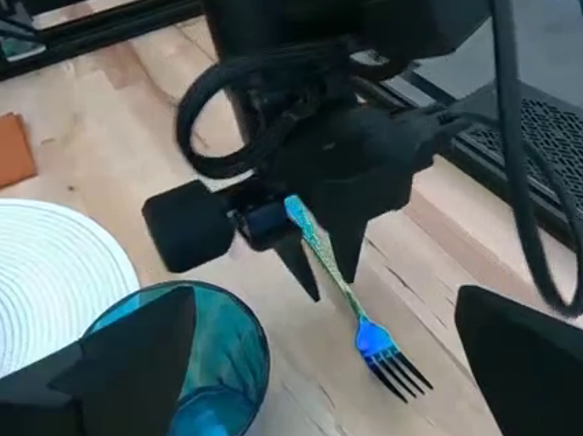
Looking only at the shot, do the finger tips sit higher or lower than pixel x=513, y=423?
Higher
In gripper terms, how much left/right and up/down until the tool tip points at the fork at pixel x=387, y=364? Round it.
Right 0.06 m and down 0.14 m
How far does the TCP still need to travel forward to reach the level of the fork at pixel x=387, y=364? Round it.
Around 0.15 m
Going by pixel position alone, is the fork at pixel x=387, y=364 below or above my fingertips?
Below
